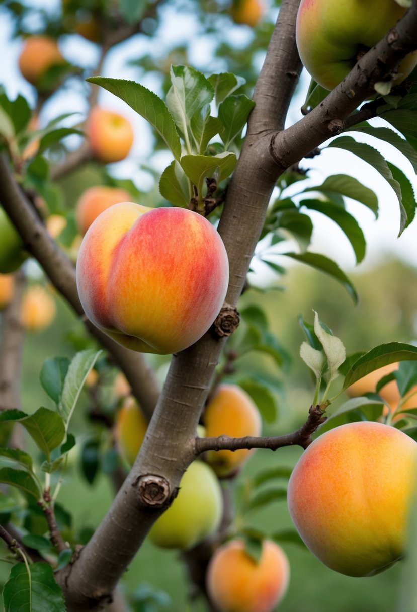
1. Let me know the length of the small twig located at (265, 441). Measure in metres.
About 0.067 metres
2. distance camera the small twig located at (265, 441)
Measure in metres.
About 0.415 metres
3. Quick one: is the ripe peach located at (152, 277) under 0.1 metres wide?
Yes
4. I'd like the distance from the camera to the green leaf located at (374, 164). Measure in metres.
About 0.438 metres
5. please estimate depth for the ripe peach located at (152, 277)
Measure in metres.
About 0.403 metres
6. the small twig located at (265, 441), width
Measure in metres.
About 0.007 metres
